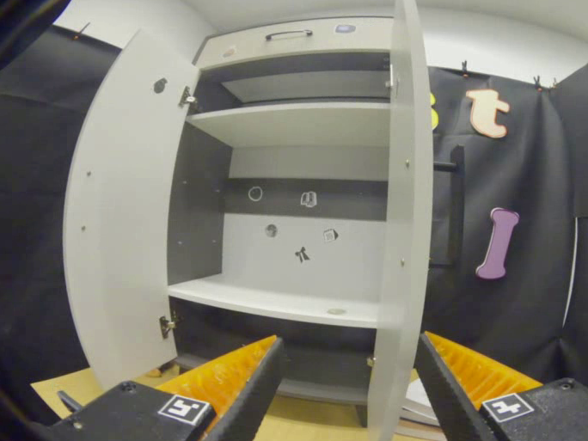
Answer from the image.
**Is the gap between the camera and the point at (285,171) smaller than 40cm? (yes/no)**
no

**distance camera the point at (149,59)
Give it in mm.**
398mm

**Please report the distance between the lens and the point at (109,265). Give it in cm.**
42cm

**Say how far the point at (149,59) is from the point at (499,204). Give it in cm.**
111cm

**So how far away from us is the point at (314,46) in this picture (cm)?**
49cm

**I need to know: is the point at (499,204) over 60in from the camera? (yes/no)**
no

